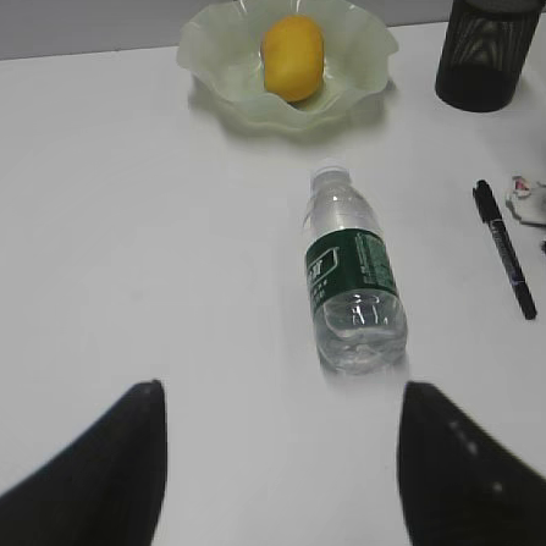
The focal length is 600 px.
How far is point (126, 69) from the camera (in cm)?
65.5
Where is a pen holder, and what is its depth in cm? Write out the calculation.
Pixel: (491, 28)
Endpoints: (446, 38), (526, 56)
Size in pixels = √((526 − 446)² + (56 − 38)²) = 82 px
Actual size ≈ 7.5 cm
Depth = focal length × actual size / size in pixels = 600 × 7.5 / 82 = 54.9 cm
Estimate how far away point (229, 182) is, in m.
0.533
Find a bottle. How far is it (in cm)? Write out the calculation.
Pixel: (358, 313)
Endpoints: (307, 272), (388, 260)
Size in pixels = √((388 − 307)² + (272 − 260)²) = 82 px
Actual size ≈ 5.5 cm
Depth = focal length × actual size / size in pixels = 600 × 5.5 / 82 = 40.2 cm
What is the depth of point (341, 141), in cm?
57.2
